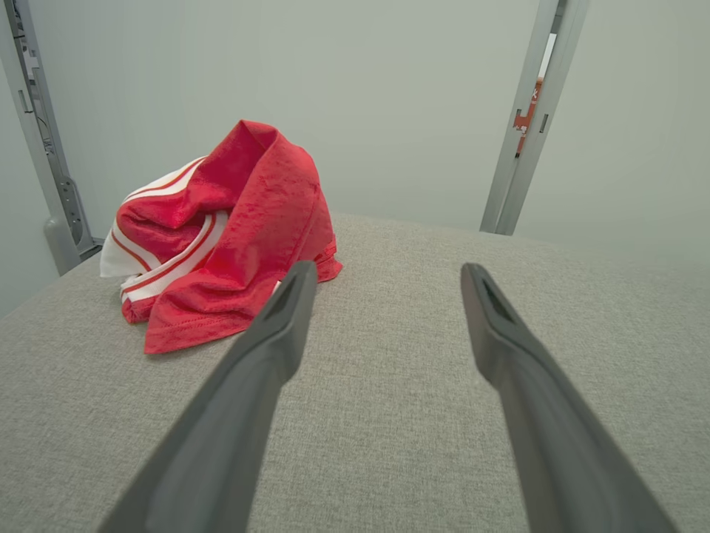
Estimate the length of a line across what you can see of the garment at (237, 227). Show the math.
Actual size: about 16.8 cm
Endpoints: (121, 295), (318, 181)
Size in pixels = sqrt((318 - 121)^2 + (295 - 181)^2) = 228 px
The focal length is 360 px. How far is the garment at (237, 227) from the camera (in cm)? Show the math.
Distance from the camera = focal length * actual size / size in pixels = 360 * 16.8 / 228 = 26.5 cm
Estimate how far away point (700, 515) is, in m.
0.190
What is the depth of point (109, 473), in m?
0.184
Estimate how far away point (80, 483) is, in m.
0.178
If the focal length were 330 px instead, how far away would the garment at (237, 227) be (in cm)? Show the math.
Distance from the camera = focal length * actual size / size in pixels = 330 * 16.8 / 228 = 24.3 cm
